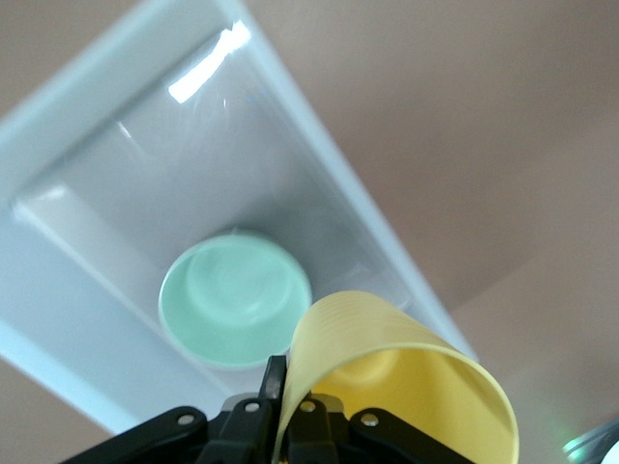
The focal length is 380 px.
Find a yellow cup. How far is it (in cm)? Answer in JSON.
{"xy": [360, 352], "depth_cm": 12.2}
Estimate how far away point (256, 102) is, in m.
0.292
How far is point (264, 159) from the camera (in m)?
0.310
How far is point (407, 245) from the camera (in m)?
0.357
